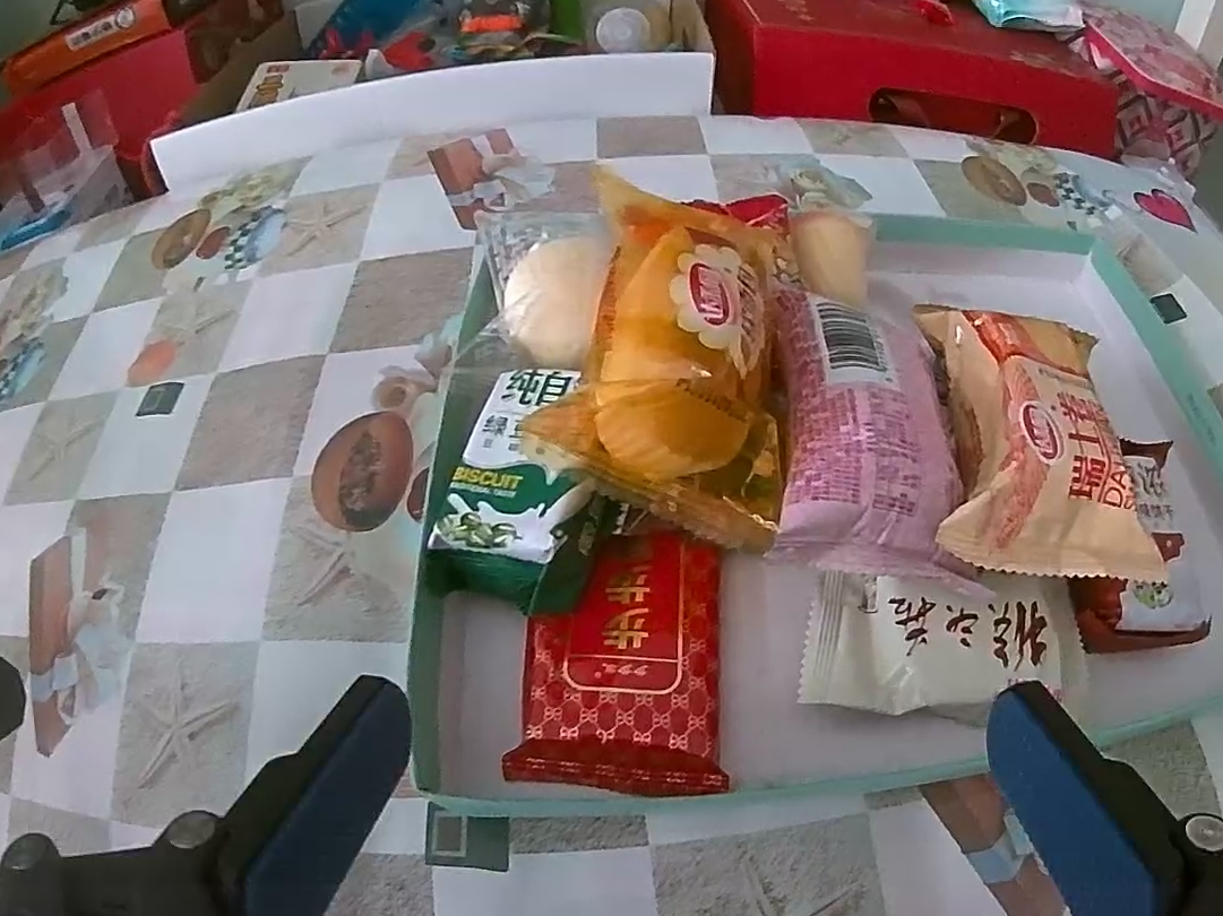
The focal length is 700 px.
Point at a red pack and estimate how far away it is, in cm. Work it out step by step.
Location: (629, 666)
Endpoints: (524, 659), (720, 659)
Apparent size = 720 − 524 = 196 px
True size ≈ 5.4 cm
Depth = focal length × true size ÷ apparent size = 700 × 5.4 ÷ 196 = 19.3 cm
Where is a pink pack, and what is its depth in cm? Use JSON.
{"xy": [860, 440], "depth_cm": 17.0}
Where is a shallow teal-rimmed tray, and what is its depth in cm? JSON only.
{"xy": [1214, 416], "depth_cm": 22.5}
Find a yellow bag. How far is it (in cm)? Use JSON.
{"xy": [683, 371], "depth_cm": 15.8}
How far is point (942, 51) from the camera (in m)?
0.43
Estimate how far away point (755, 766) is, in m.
0.18
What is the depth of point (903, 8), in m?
0.48
